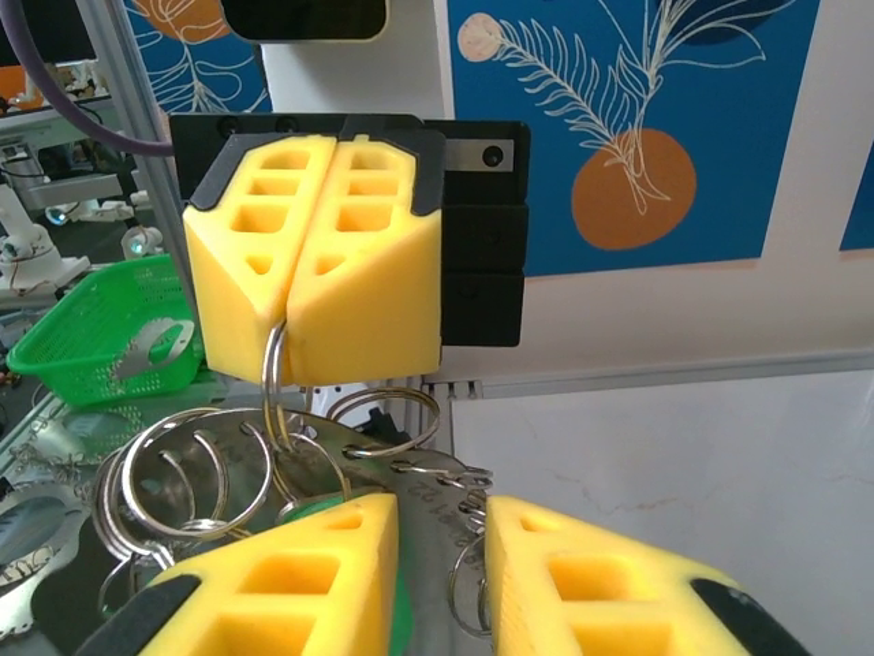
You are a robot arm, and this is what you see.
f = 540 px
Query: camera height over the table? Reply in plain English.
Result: It's 18.3 inches up.
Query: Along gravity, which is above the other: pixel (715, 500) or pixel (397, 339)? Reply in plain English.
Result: Pixel (397, 339) is higher.
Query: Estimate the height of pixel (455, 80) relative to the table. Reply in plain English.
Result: It's 15.3 inches up.
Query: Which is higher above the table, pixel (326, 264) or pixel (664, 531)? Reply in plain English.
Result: It's pixel (326, 264).
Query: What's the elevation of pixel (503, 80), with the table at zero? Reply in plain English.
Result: Its height is 15.1 inches.
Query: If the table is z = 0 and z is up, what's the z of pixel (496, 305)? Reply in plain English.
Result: Its height is 15.2 inches.
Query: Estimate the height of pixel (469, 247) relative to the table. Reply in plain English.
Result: It's 15.9 inches up.
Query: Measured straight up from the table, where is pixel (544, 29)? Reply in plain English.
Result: It's 17.1 inches up.
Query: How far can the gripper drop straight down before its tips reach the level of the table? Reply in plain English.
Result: I'd estimate 15.3 inches.
